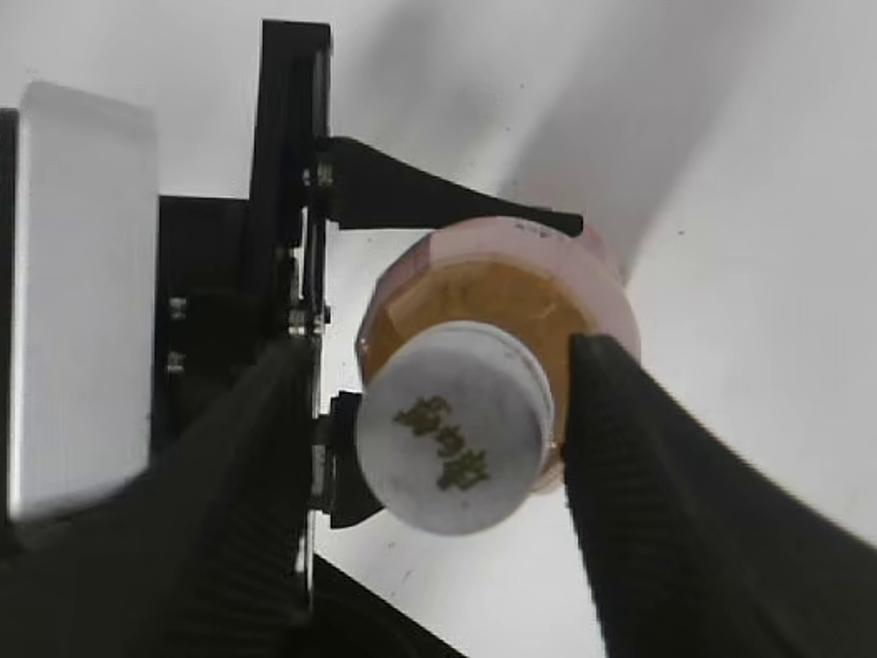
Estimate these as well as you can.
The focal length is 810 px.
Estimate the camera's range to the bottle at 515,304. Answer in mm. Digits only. 166
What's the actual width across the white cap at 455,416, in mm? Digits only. 29
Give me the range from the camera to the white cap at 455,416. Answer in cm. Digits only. 12.6
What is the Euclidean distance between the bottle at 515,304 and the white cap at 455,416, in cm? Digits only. 4.3
